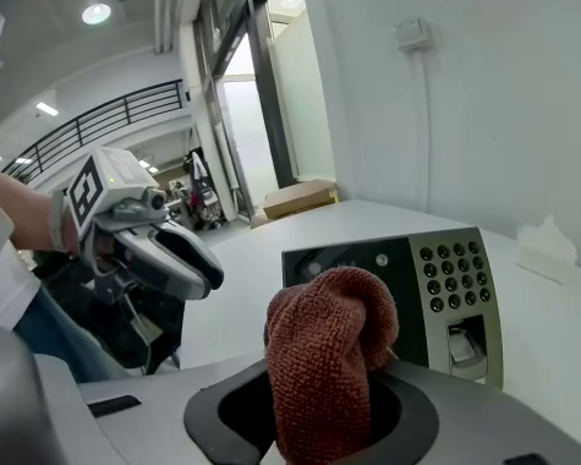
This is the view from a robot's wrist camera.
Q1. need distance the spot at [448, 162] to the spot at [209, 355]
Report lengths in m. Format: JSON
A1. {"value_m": 0.646}

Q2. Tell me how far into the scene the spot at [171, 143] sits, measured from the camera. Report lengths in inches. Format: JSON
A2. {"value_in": 160.9}

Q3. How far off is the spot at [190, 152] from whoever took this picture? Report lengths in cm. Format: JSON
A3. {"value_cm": 337.1}

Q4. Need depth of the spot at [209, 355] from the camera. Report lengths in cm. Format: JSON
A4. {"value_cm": 20.0}

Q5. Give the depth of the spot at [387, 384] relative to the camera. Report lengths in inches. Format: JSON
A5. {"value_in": 2.0}

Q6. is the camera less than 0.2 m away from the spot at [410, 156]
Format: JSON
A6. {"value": false}

